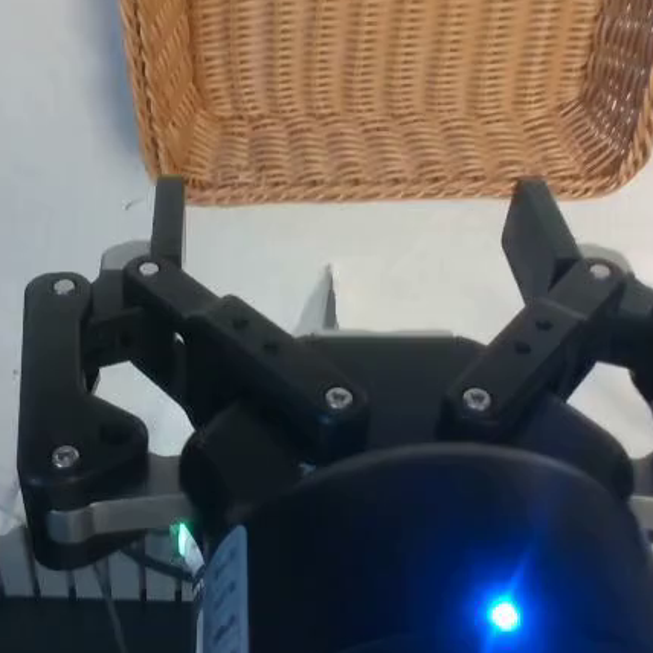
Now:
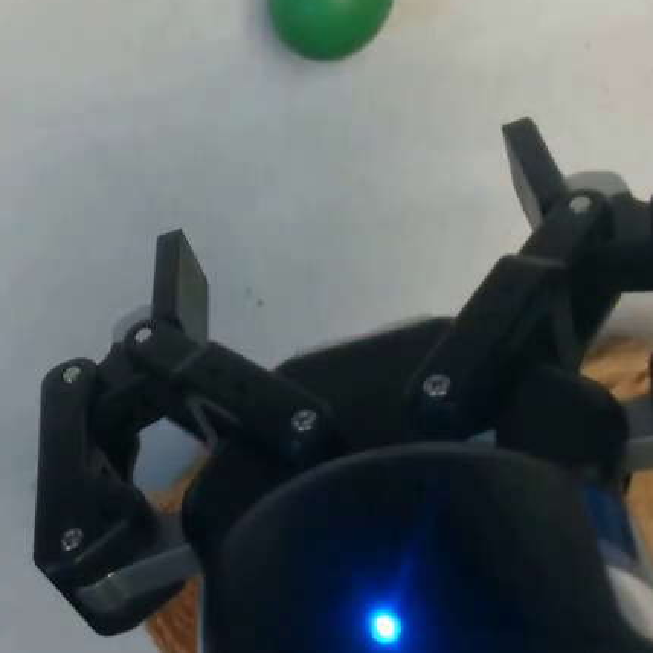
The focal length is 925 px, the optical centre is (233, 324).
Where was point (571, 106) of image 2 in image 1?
out of view
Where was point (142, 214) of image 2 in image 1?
out of view
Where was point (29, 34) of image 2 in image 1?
out of view
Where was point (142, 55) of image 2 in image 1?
out of view
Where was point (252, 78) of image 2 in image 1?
out of view
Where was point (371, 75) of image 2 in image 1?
out of view
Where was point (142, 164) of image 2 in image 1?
out of view
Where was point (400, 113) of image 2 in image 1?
out of view
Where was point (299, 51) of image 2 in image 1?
out of view
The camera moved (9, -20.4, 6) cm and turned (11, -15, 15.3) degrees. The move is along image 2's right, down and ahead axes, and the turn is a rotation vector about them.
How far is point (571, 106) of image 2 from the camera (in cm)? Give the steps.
Same point in image 1: out of view, so can't triangulate
Depth ≈ 35.5 cm
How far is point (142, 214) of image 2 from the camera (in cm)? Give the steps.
Same point in image 1: out of view, so can't triangulate
Depth ≈ 39.6 cm
